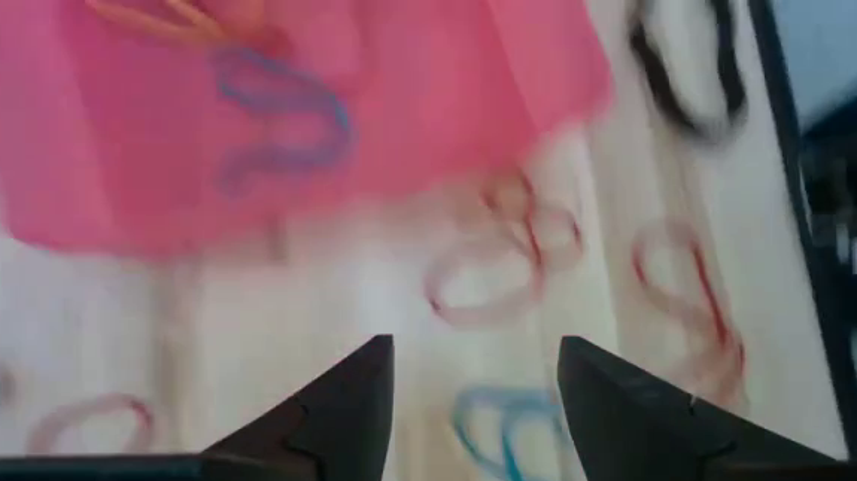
If the gripper pulled the black strip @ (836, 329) sideways toward itself, which way would the black strip slide, right or left, from the camera's view? Answer: left
In a sideways sweep starting at the far right edge of the camera view, does the gripper line up with the black strip before or after its current spot? Answer: before
